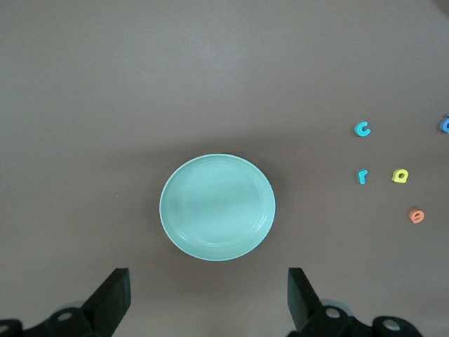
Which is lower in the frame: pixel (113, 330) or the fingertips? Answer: Pixel (113, 330)
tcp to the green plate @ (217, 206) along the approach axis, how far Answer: 317 mm
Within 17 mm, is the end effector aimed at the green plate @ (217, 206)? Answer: No
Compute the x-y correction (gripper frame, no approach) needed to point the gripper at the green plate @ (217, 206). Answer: 6 mm left / 28 mm down
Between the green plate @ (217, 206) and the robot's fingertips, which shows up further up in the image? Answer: The green plate @ (217, 206)
